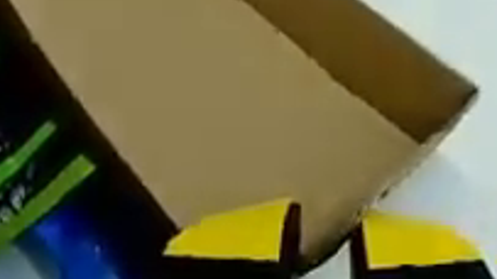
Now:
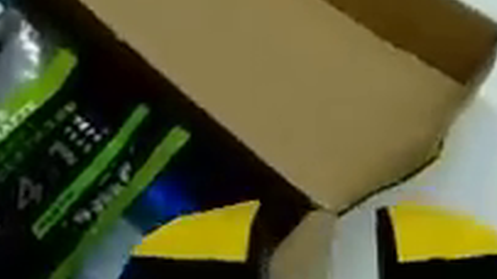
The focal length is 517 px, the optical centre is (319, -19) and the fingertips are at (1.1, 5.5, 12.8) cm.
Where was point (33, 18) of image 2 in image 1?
out of view
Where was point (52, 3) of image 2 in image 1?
out of view
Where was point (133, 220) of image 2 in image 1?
[25, 250]
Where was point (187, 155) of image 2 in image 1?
[88, 190]
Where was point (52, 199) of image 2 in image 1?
out of view
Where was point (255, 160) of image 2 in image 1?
[156, 207]
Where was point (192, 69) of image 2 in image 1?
[109, 92]
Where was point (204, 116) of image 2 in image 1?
[109, 149]
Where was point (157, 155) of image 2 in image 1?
[57, 184]
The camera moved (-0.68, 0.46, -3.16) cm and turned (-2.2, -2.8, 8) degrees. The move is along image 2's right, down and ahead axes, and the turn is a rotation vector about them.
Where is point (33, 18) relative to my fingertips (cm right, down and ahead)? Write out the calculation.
Match in image 1: out of view, so can't triangulate
Depth by eye ≈ 24.6 cm
Right of the camera ≈ -15.4 cm
Down from the camera ≈ 2.0 cm
From the fingertips = (right, down, depth) - fingertips = (-15.4, 2.0, 24.6) - (1.1, 5.5, 12.8) = (-16.5, -3.5, 11.8) cm
Between the fingers? no
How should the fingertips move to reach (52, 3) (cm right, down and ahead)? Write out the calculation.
Match in image 1: out of view, so can't triangulate
Depth by eye ≈ 23.1 cm
Right of the camera ≈ -13.2 cm
Down from the camera ≈ 1.1 cm
From the fingertips = (right, down, depth) - fingertips = (-13.2, 1.1, 23.1) - (1.1, 5.5, 12.8) = (-14.3, -4.4, 10.3) cm
Between the fingers? no
